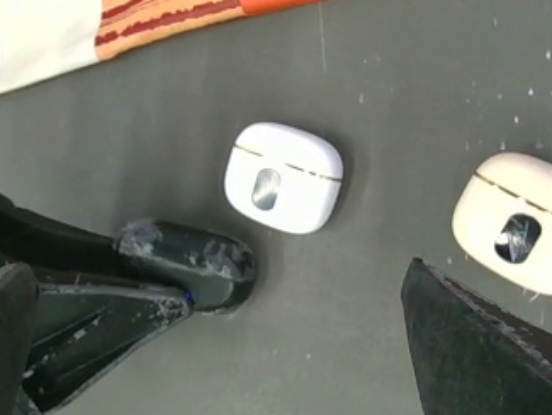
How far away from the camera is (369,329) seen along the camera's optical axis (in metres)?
0.300

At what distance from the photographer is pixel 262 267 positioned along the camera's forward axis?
0.323 m

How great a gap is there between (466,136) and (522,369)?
198mm

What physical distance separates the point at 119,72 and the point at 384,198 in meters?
0.165

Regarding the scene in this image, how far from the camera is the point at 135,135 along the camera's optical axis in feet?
1.171

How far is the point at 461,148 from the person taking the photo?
28.0 cm

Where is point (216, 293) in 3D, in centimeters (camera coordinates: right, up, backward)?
(-2.8, -3.9, -30.7)

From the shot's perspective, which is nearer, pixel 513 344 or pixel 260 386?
pixel 513 344

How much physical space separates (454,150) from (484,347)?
0.186 meters

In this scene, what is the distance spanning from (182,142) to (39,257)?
0.092 m

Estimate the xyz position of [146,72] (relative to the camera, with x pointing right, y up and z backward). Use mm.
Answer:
(-70, 73, -353)

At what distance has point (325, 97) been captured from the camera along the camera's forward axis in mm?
307

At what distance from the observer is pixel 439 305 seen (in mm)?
129

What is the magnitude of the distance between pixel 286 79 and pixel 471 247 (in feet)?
0.385

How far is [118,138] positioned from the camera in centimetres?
36.2

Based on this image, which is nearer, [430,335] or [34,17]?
[430,335]

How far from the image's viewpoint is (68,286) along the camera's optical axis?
0.881 ft

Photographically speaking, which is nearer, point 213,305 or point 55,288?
point 55,288

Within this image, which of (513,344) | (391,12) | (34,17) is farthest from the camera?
(34,17)

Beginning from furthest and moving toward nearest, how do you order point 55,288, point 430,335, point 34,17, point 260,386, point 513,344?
1. point 34,17
2. point 260,386
3. point 55,288
4. point 430,335
5. point 513,344

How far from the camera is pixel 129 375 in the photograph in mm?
361

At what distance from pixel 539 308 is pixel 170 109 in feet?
0.652

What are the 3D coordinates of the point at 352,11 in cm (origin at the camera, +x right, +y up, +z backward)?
(3.4, 8.9, -30.0)
